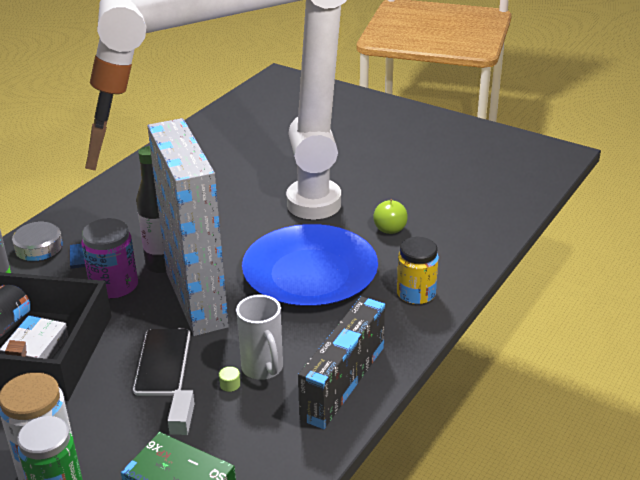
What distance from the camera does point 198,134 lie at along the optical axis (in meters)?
2.122

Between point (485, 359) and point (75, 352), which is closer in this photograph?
point (75, 352)

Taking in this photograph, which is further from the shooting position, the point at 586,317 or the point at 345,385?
the point at 586,317

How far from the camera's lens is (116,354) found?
153.7 cm

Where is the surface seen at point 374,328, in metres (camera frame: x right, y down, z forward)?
(0.083, 0.135, 1.475)

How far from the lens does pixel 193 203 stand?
1.432 m

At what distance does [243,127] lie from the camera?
2146 mm

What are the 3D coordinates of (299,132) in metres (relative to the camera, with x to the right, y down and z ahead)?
(-0.037, -0.197, 1.771)

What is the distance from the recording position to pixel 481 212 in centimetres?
185.4

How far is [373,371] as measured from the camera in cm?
149.6

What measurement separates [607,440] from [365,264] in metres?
0.922

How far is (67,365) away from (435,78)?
8.783 feet

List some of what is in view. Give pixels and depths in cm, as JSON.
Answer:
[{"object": "box", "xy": [189, 224], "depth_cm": 144.9}, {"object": "jar", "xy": [48, 450], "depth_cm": 116.9}]

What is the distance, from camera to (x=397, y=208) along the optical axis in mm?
1770

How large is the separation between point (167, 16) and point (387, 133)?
0.655m

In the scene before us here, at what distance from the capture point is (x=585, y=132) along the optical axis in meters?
3.467

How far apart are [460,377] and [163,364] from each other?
3.682 feet

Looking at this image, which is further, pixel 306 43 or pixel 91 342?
pixel 306 43
